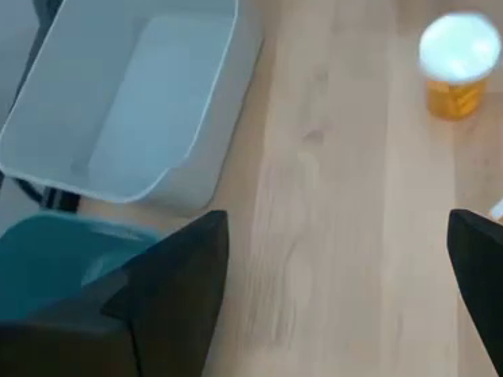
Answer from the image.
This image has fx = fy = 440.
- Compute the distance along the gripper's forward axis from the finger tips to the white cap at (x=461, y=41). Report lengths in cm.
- Still 16.5 centimeters.
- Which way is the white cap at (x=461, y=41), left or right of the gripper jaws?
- Easy: right.
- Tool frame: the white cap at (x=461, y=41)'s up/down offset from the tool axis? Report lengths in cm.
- Around 3.1 centimeters up, I think.
